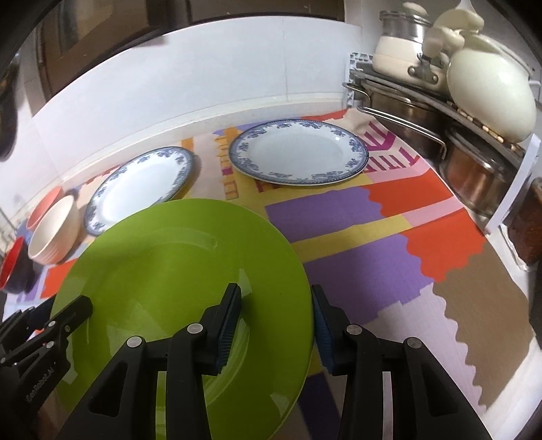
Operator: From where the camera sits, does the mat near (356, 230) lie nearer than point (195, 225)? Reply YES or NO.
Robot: NO
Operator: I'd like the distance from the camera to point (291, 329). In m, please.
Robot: 0.091 meters
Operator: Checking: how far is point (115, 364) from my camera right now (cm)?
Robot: 4.6 centimeters
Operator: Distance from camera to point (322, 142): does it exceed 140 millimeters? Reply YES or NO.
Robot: YES
